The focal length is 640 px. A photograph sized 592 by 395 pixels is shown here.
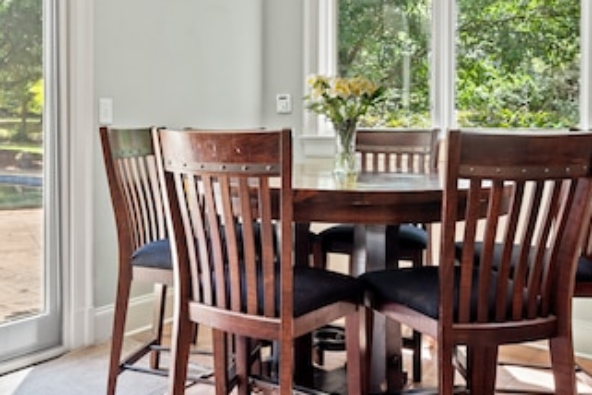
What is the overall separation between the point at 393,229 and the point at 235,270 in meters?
0.71

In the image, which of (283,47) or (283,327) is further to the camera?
(283,47)

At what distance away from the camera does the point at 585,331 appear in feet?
10.5

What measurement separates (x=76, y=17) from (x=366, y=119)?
1.77m

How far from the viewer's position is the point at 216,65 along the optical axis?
143 inches

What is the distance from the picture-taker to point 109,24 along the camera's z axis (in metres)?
2.91

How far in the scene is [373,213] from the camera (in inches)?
73.8

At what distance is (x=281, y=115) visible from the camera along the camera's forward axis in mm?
4044

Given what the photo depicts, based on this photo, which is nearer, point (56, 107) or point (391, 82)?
point (56, 107)

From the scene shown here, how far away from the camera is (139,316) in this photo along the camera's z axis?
3.22 m

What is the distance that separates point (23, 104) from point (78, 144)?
0.31 meters

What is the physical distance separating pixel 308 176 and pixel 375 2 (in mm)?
1864

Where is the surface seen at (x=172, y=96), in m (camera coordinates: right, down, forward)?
(-0.66, -0.53, 3.34)

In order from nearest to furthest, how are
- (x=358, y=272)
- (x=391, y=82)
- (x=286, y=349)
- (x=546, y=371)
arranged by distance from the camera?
(x=286, y=349), (x=358, y=272), (x=546, y=371), (x=391, y=82)

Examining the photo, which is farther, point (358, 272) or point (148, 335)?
point (148, 335)

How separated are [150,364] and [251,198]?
48.4 inches

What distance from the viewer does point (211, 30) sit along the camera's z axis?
358 centimetres

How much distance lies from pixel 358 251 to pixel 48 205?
1.39 metres

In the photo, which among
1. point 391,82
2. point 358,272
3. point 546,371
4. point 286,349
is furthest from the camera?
point 391,82

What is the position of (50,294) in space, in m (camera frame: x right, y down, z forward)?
(-1.11, 0.44, 2.81)

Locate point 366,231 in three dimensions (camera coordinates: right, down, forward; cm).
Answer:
(23, 11, 232)

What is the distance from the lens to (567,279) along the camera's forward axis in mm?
1845

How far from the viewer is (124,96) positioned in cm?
303
